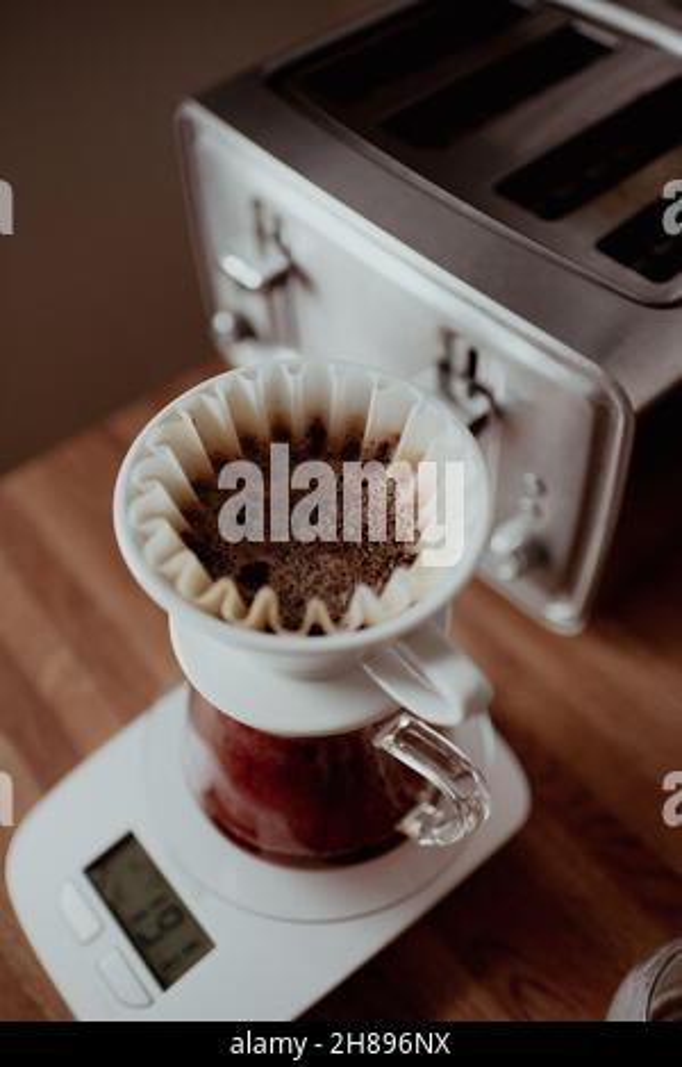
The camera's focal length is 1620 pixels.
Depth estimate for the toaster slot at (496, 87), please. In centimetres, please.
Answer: Depth: 70 cm.
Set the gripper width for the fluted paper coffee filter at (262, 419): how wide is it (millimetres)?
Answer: Around 107 mm across.
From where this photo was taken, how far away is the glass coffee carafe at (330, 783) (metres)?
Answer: About 0.56 m from the camera.
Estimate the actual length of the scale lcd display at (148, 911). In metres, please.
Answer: That's around 0.05 m.
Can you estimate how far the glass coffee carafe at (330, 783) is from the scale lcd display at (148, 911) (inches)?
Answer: Estimated: 4 in.
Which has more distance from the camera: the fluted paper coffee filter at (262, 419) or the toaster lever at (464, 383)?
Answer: My answer is the toaster lever.
